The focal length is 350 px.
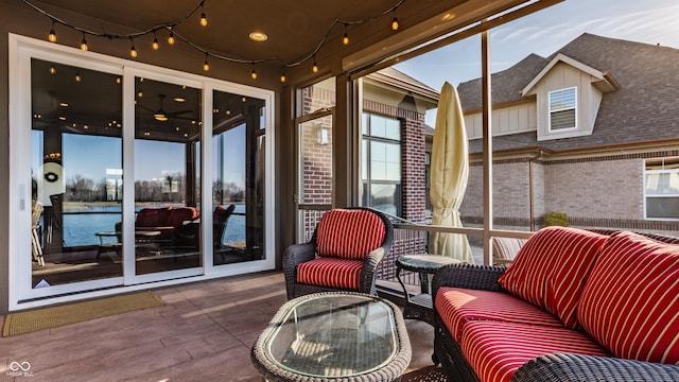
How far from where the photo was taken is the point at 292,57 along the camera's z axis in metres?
4.54

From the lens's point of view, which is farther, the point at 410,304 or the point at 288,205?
the point at 288,205

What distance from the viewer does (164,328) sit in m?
2.78

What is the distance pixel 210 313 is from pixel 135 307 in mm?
787

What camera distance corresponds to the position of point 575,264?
5.44 feet

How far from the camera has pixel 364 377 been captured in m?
1.26

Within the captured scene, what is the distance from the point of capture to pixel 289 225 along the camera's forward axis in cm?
491

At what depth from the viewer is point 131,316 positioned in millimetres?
3037

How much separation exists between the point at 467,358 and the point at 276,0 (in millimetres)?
3174

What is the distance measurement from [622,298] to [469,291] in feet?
2.83

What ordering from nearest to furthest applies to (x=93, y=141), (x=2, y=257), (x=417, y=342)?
1. (x=417, y=342)
2. (x=2, y=257)
3. (x=93, y=141)

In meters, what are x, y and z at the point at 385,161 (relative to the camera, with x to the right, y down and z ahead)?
(0.53, -0.34, 4.00)

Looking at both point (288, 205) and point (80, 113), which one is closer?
point (80, 113)

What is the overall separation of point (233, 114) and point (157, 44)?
3.87ft

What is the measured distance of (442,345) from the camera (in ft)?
6.40

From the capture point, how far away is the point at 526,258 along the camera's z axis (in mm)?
1977

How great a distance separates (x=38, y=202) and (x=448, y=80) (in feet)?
13.5

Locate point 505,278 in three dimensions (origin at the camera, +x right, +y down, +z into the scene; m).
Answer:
(0.98, 0.51, 2.05)

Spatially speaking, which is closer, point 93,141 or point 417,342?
point 417,342

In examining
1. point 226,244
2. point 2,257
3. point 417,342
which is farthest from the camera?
point 226,244

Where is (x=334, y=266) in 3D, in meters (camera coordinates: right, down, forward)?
(-0.04, 0.61, 2.80)

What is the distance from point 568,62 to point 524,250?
4.88ft

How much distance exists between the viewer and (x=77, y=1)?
319 cm
